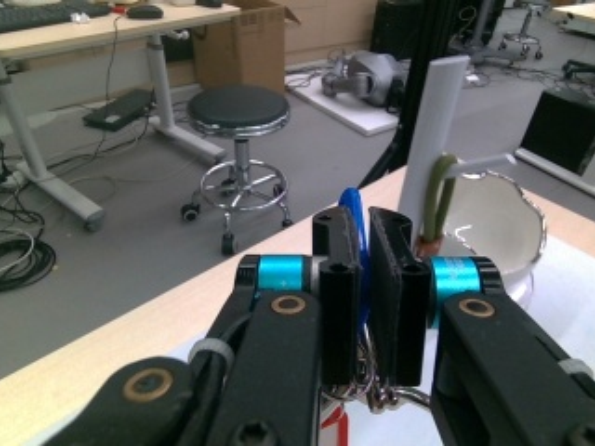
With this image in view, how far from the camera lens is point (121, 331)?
39.3 cm

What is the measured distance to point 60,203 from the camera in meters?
1.546

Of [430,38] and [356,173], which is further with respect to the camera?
[356,173]

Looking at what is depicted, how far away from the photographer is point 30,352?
107.9 centimetres

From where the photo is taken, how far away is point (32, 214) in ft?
4.869

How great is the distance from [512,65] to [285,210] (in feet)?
9.147

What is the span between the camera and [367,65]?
2.197 metres

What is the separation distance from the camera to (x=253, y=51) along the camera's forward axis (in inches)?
82.09

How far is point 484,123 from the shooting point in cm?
229.3

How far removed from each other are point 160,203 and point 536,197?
4.331 feet

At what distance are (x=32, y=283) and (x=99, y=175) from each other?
0.594m

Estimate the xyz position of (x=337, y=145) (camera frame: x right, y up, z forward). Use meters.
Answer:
(0.203, 0.385, 2.007)

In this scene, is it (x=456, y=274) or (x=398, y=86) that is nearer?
(x=456, y=274)

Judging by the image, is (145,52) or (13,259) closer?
(13,259)

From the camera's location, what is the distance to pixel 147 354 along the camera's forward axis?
36.5 cm

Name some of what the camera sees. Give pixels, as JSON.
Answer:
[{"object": "blue strip", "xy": [356, 210]}]

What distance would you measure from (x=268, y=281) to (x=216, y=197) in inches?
59.33

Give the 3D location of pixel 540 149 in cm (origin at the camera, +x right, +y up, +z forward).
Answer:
(119.9, 36.3, 191.6)
